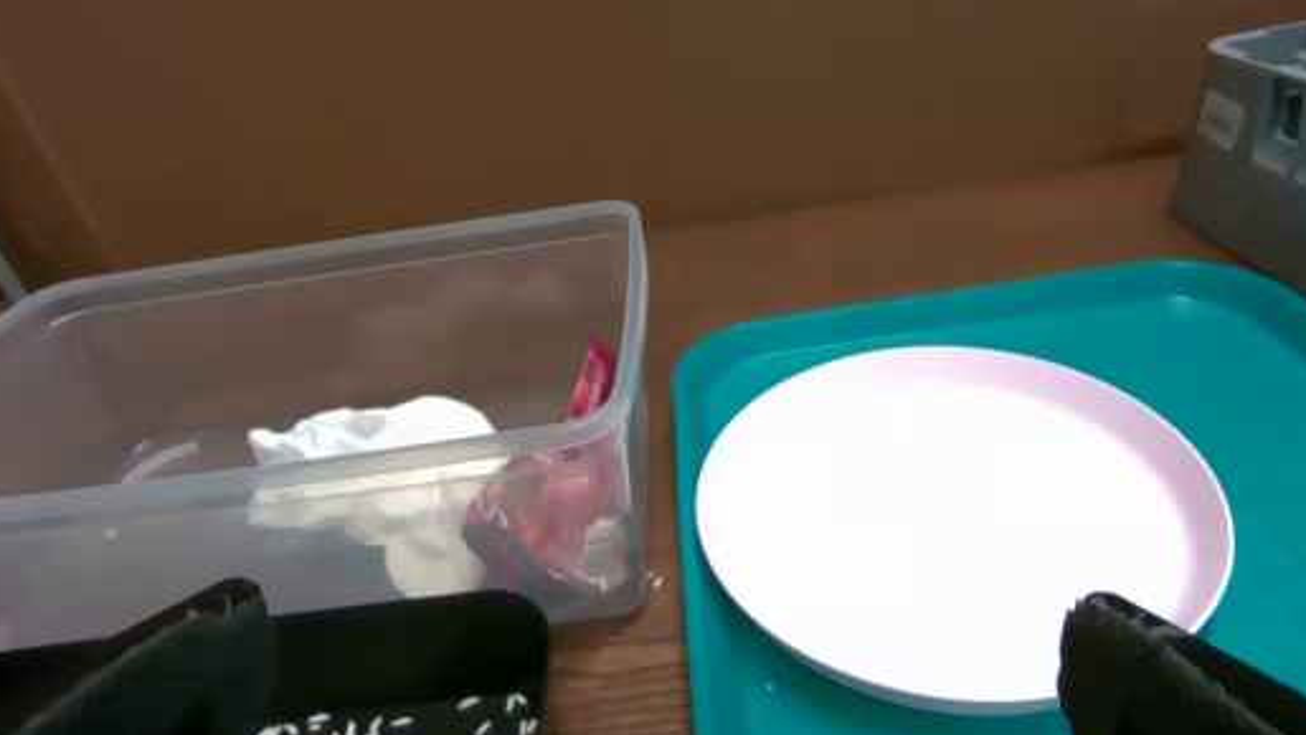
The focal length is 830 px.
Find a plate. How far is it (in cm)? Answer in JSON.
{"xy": [964, 520], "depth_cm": 31.5}
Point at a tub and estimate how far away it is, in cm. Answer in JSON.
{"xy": [166, 345], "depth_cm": 42.8}
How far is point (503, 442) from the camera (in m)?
0.254
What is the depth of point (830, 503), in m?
0.332
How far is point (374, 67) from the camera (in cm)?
57.1
